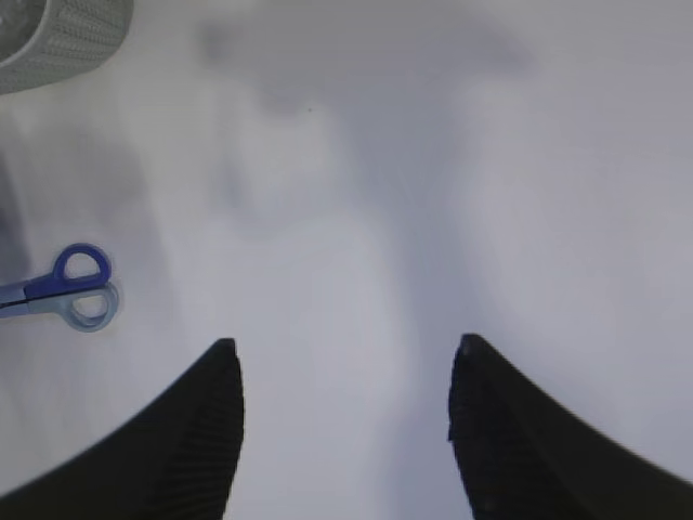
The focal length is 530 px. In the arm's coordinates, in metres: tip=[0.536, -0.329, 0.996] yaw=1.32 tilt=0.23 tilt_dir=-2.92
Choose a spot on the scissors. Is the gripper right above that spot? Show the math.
Scissors: at (54, 293)
Going straight down, the gripper lands at: (372, 209)
Error right in the picture ≈ -0.190 m
Error up in the picture ≈ -0.051 m
Picture right, in the arm's axes = (cos(yaw), sin(yaw)) = (cos(1.32), sin(1.32)) = (0.248, 0.969)
Picture up, in the arm's axes = (-sin(yaw), cos(yaw)) = (-0.969, 0.248)
Move = error right · picture right + error up · picture up = -0.190 · (0.248, 0.969) + (-0.051) · (-0.969, 0.248) = (0.002, -0.197) m
New position = tip + move = (0.536, -0.329) + (0.002, -0.197) = (0.538, -0.526) m
Distance to move = √(0.002² + (-0.197)²) = 0.197 m
Lined up (within 0.02 m)? 0.197 ≥ 0.02, so no
